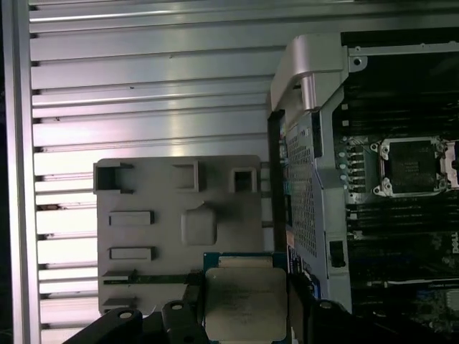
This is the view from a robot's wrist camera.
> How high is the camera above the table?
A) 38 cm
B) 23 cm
A) 38 cm
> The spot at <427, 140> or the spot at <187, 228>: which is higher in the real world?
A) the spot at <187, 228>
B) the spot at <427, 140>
A) the spot at <187, 228>
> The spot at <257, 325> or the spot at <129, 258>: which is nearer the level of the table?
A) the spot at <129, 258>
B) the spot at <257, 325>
A) the spot at <129, 258>
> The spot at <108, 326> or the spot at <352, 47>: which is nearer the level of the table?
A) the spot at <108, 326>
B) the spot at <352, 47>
B) the spot at <352, 47>
